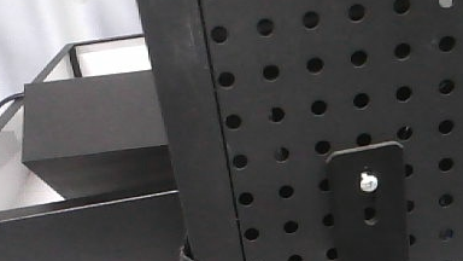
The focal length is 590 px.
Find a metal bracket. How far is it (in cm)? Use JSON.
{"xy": [365, 174], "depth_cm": 22.9}
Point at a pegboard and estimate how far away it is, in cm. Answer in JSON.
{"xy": [361, 27], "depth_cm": 20.8}
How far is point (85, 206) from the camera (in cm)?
26.0
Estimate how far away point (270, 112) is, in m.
0.22
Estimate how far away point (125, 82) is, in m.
0.28
